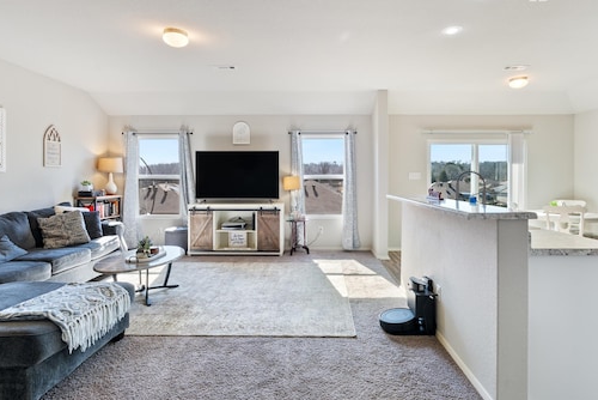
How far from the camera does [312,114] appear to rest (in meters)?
5.55

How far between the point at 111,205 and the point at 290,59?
13.0 ft

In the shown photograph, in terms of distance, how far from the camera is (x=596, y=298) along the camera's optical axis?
5.78ft

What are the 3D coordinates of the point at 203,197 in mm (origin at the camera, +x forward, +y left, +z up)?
(5592, 1630, 72)

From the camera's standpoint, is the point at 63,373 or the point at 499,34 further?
the point at 499,34

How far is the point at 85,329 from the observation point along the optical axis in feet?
6.85

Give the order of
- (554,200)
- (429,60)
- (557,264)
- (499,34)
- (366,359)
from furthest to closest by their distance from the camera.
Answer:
(554,200)
(429,60)
(499,34)
(366,359)
(557,264)

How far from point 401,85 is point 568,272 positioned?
3600 millimetres

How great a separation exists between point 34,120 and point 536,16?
5768 millimetres

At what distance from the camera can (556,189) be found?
17.8ft

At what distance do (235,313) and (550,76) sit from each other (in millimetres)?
5022

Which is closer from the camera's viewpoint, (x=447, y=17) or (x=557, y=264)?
(x=557, y=264)

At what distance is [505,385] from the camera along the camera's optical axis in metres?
1.81

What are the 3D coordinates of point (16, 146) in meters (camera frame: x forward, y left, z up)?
(4.03, 3.47, 0.67)

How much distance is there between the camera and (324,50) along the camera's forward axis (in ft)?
11.1

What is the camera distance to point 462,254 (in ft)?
7.10

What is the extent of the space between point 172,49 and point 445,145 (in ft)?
14.9

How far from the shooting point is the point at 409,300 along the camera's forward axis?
9.46ft

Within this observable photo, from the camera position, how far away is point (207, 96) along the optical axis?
5315 millimetres

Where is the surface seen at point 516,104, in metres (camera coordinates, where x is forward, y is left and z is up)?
(5.20, -3.71, 1.63)

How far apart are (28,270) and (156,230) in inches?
111

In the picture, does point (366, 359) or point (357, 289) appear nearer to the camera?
point (366, 359)

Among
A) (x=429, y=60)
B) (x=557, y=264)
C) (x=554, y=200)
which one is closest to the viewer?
(x=557, y=264)
